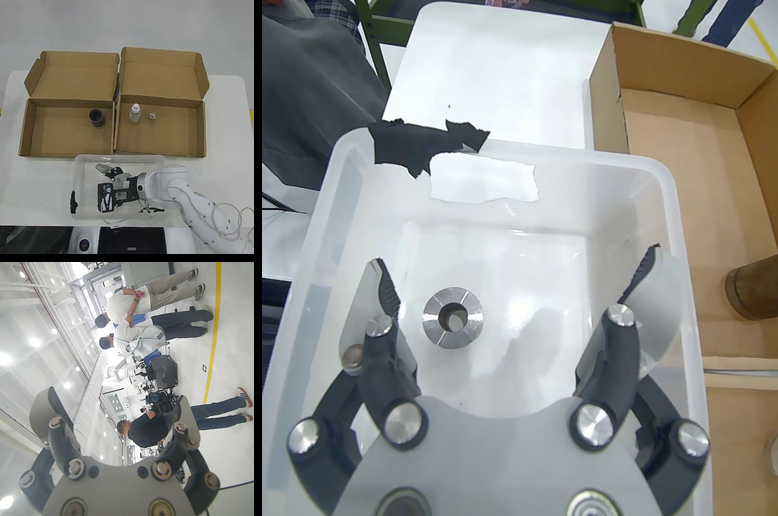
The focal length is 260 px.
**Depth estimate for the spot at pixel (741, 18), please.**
109.5 cm

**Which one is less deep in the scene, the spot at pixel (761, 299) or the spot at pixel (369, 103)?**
the spot at pixel (761, 299)

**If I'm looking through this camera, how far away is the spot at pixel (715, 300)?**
23.6 cm

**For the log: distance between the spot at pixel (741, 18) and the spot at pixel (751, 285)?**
174.2 cm

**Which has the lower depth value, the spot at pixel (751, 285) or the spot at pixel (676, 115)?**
the spot at pixel (751, 285)

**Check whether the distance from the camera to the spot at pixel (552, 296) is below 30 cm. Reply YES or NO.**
YES

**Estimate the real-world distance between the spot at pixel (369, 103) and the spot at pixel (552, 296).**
39.2 cm

